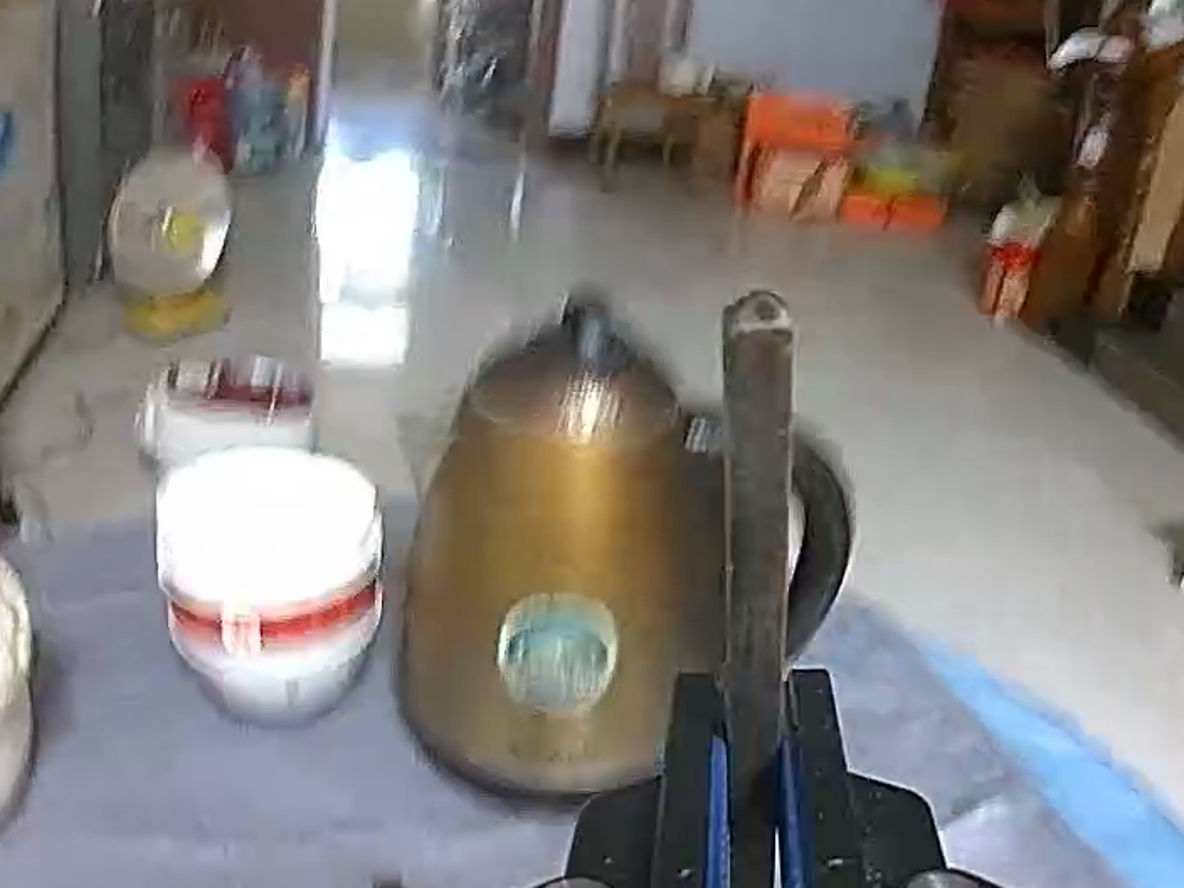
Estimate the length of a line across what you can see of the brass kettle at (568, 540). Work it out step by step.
True size ≈ 22.4 cm
Edge pixels: (549, 795), (588, 295)
Size in the image = √((588 − 549)² + (795 − 295)²) = 502 px
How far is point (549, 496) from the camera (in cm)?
41.4
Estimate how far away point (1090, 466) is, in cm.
239.0
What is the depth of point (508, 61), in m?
4.38
